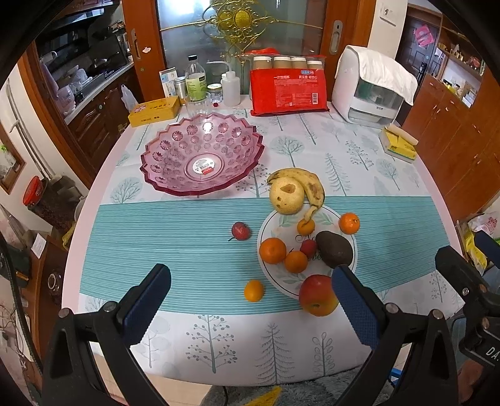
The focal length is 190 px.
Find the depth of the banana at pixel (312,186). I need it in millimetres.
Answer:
349mm.
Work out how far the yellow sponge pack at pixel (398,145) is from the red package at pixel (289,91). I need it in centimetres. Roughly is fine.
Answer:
41cm.
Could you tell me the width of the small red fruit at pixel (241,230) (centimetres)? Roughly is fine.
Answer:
3cm.
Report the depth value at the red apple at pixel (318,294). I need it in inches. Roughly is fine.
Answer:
10in.
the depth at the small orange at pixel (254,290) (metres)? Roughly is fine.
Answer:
0.28m.
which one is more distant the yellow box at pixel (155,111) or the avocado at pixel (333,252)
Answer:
The yellow box.
